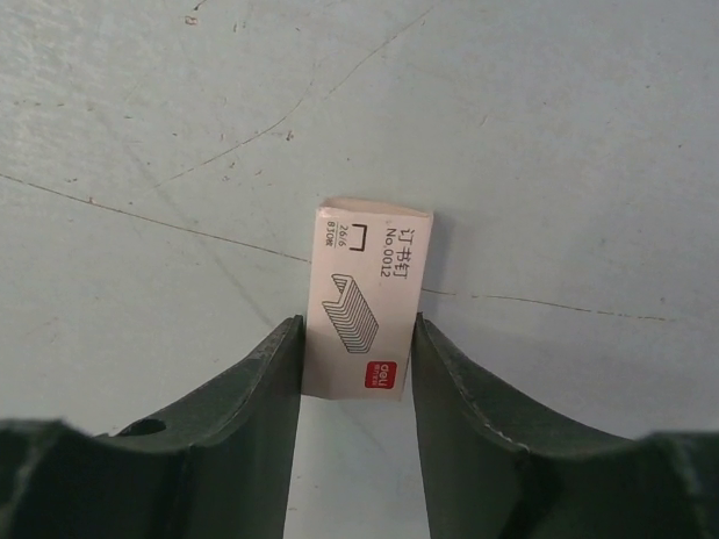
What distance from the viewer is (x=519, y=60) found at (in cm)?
13.3

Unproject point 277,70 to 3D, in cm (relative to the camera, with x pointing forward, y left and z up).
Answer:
(13.1, 2.2, 5.2)

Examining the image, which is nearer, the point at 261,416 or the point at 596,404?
the point at 261,416

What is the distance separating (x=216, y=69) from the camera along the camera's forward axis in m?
0.130

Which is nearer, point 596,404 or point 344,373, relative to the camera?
point 344,373

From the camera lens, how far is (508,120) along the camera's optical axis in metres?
0.137

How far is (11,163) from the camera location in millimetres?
135

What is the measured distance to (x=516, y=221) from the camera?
146 mm

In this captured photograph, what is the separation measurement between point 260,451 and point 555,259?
0.354 ft

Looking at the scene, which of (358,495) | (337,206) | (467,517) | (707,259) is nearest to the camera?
(467,517)

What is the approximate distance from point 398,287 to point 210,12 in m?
0.085

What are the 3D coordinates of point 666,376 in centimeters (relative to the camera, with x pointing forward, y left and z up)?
(16.6, -10.2, -3.6)

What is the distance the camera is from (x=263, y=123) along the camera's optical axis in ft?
0.443

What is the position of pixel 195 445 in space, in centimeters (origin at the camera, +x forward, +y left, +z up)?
(5.7, 1.9, -2.0)

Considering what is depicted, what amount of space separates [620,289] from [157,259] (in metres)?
0.141

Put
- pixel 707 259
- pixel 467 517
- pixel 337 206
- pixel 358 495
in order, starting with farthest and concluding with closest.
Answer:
pixel 358 495 > pixel 707 259 > pixel 337 206 > pixel 467 517

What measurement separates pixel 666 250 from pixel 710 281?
0.064 feet

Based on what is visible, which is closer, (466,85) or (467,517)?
(467,517)

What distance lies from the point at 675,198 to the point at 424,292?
0.079 m

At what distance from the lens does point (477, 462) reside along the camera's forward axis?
65 mm

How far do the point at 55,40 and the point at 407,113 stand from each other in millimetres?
92

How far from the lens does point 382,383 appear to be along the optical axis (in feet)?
0.461

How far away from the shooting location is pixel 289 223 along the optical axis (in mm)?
144
